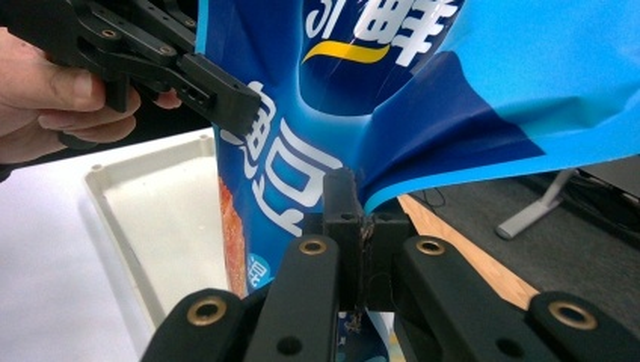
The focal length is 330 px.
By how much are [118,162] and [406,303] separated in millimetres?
512

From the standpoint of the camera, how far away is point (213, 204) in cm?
47.9

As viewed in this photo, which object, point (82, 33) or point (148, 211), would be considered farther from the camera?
point (148, 211)

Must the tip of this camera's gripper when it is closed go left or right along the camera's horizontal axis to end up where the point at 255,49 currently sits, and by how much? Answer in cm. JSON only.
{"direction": "left", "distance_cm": 3.5}

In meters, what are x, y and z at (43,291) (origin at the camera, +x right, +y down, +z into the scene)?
(-0.297, 0.120, 0.350)

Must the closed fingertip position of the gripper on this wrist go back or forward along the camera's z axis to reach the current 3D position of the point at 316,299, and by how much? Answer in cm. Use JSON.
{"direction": "back", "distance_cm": 5.6}

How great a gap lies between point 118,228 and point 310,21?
41.3 centimetres

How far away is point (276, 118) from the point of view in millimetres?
135

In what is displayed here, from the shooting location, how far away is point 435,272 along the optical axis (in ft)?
0.210

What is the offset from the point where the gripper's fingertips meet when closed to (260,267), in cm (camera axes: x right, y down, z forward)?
(-3.9, 3.7, 5.3)

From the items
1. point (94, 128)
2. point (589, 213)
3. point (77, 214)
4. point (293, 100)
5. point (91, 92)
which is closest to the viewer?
point (293, 100)

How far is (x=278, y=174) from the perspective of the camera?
5.69 inches

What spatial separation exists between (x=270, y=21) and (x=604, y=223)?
1.984m

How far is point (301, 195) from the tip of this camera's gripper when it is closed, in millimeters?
27

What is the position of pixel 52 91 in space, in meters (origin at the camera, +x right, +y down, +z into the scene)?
(-0.128, -0.043, 0.156)

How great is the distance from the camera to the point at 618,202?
5.392ft

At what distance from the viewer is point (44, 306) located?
0.338 metres

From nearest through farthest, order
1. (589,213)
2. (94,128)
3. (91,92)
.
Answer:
(91,92) < (94,128) < (589,213)

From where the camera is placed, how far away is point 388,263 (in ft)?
0.274

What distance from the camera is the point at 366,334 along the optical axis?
0.295 feet

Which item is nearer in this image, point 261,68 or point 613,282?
point 261,68

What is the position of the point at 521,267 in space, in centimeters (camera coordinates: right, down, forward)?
(79.5, 34.3, 128.3)

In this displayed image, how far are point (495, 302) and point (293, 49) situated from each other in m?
0.101

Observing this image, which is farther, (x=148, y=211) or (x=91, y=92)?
(x=148, y=211)

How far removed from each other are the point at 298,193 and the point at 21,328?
364 millimetres

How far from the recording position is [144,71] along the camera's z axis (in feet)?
0.489

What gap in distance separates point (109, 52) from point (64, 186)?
447 mm
